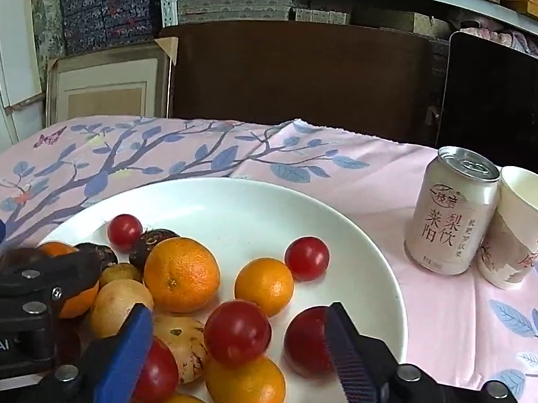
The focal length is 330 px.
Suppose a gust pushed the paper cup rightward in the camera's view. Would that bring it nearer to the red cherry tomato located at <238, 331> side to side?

No

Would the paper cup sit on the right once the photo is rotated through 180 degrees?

No

